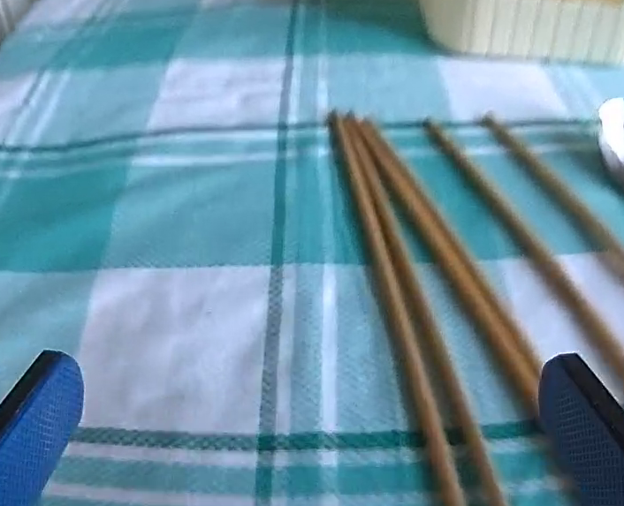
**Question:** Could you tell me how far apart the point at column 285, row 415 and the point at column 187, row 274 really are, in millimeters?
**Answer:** approximately 76 mm

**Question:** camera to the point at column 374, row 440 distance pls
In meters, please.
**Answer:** approximately 0.176 m

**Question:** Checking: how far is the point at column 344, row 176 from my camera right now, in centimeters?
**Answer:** approximately 26.0 cm

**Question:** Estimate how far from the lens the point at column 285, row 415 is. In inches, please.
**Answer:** approximately 7.2 in

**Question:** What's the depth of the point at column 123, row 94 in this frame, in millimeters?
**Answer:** approximately 316 mm

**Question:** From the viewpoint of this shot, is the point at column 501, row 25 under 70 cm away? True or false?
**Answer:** true

